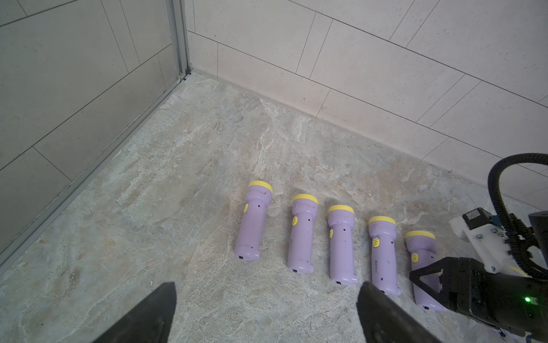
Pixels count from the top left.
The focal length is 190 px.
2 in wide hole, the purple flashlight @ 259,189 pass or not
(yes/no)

yes

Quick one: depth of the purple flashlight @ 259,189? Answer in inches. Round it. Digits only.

13

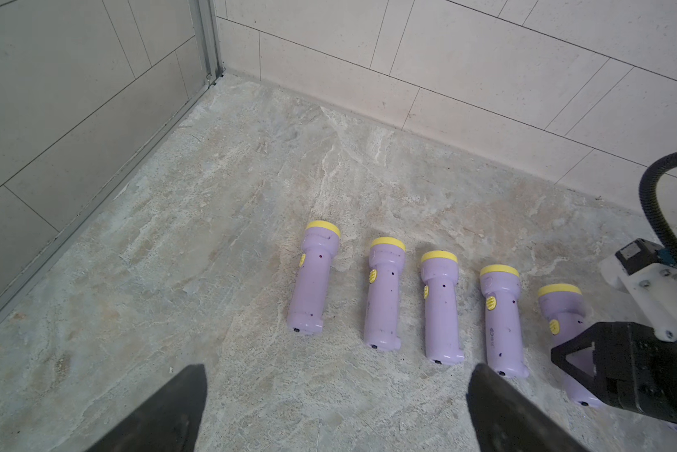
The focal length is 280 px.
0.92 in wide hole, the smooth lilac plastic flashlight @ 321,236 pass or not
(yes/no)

no

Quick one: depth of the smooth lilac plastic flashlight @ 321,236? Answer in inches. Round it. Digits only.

13

